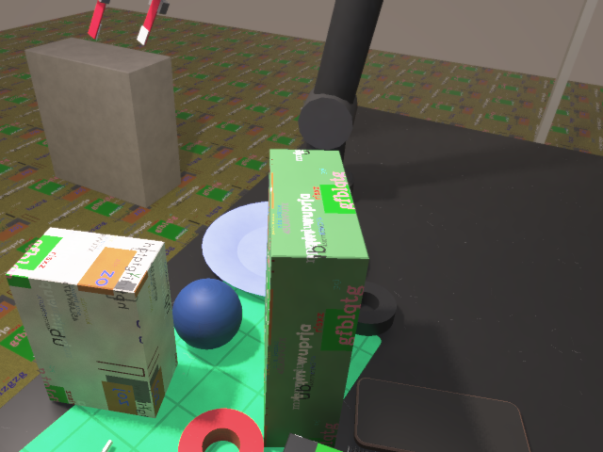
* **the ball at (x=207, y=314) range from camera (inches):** 18.4
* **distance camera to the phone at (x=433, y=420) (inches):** 17.9
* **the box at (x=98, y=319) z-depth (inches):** 14.7
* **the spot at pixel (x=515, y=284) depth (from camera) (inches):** 25.2
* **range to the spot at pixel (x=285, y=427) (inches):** 16.1
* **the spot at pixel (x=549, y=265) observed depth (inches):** 26.8
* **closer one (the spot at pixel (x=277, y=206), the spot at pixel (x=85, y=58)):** spot at pixel (x=277, y=206)
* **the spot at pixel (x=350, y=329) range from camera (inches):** 13.7
